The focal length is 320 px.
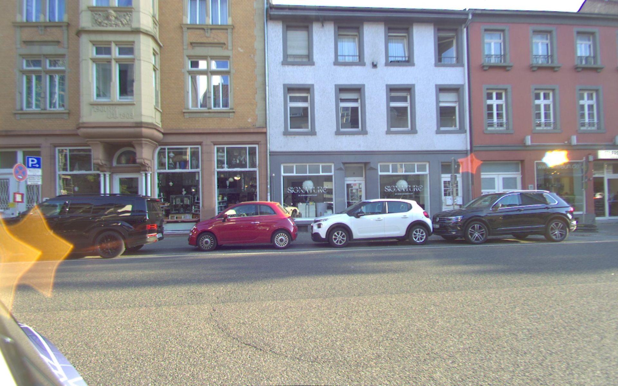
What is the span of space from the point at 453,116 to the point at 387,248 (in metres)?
9.52

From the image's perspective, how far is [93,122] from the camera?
1240 cm

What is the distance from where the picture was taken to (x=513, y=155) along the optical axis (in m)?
15.0

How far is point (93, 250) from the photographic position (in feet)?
28.7

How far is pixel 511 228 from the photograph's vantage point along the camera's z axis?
10097 millimetres

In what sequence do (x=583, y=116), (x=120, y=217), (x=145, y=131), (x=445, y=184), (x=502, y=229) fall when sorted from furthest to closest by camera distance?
(x=583, y=116), (x=445, y=184), (x=145, y=131), (x=502, y=229), (x=120, y=217)

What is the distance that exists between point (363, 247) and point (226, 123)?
8.05m

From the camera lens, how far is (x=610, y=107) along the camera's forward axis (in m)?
15.5

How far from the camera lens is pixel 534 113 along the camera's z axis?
1513 centimetres

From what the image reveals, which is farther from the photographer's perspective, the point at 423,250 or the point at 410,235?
the point at 410,235

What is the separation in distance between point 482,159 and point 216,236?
488 inches

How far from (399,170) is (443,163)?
7.07 feet

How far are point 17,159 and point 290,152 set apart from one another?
11519 mm

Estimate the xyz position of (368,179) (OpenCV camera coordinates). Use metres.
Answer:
(2.91, -0.54, 14.56)

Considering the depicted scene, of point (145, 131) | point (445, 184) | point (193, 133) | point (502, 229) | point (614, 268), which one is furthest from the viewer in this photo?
point (445, 184)

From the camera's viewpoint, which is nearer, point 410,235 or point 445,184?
point 410,235

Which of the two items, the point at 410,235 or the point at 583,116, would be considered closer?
the point at 410,235

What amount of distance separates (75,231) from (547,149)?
747 inches

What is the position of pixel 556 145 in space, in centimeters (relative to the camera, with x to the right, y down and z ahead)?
(1190, -213, 1514)

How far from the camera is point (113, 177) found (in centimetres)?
1355

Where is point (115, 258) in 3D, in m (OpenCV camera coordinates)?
(-5.11, 1.76, 8.70)

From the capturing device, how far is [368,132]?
14481mm

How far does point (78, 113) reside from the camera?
44.5 feet
